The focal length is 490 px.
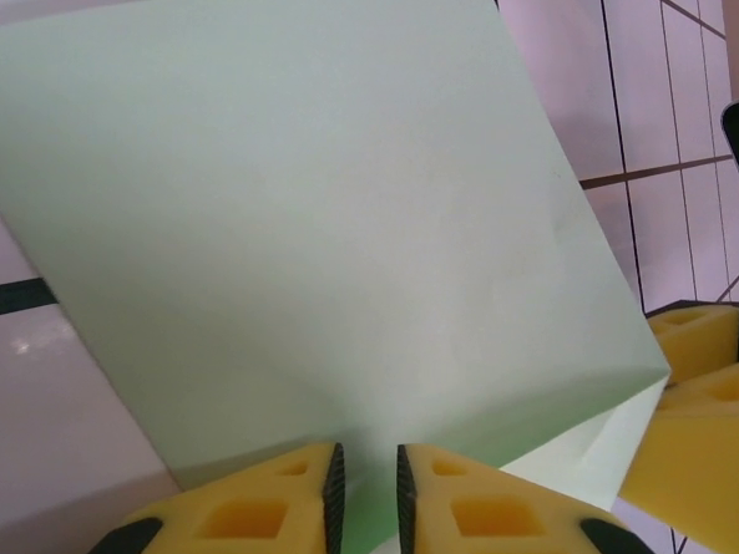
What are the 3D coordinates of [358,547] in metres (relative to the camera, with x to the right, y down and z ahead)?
(-0.002, 0.055, 0.098)

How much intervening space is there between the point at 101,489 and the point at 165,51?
7.0 cm

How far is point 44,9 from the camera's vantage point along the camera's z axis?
0.071 m

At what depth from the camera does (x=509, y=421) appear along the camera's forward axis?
0.124 m

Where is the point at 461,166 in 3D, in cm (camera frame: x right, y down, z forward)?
(2.4, -2.9, 13.0)

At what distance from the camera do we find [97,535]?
0.232ft

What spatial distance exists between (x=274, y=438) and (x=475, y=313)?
64 millimetres

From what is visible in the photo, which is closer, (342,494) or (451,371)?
(342,494)

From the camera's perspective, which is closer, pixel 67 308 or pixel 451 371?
pixel 67 308

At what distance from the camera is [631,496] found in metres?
0.104

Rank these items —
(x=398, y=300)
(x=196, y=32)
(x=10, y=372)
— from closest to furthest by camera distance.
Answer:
(x=10, y=372)
(x=196, y=32)
(x=398, y=300)

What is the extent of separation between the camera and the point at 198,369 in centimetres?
8.2

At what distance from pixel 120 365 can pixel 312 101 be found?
6.3cm

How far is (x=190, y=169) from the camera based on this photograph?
0.083 meters

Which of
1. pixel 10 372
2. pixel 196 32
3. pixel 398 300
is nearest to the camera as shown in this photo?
pixel 10 372

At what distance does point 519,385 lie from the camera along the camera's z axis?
0.126 m

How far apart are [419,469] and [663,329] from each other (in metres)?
0.104

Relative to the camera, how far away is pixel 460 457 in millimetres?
81

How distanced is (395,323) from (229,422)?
0.046 meters

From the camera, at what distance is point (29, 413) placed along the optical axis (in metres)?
0.066

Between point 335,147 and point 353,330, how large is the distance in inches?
1.58

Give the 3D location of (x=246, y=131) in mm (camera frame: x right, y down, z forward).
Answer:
(-23, -27, 92)

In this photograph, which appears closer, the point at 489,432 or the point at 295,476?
the point at 295,476
